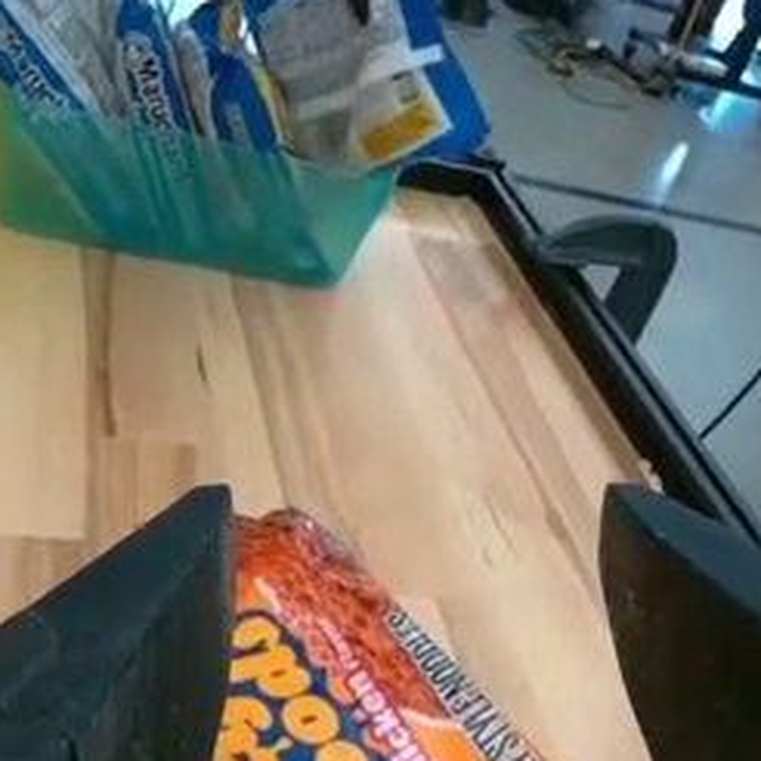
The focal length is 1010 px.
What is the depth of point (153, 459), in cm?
36.2
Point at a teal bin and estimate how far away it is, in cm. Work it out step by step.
Position in the image: (106, 184)
Edge pixels: (170, 257), (196, 136)
Size in pixels = sqrt((196 - 170)^2 + (257 - 136)^2) = 124 px
Physical size ≈ 5.9 cm
Distance = focal length * physical size / size in pixels = 1010 * 5.9 / 124 = 48.1 cm
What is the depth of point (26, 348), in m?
0.390
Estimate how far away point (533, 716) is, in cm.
32.0
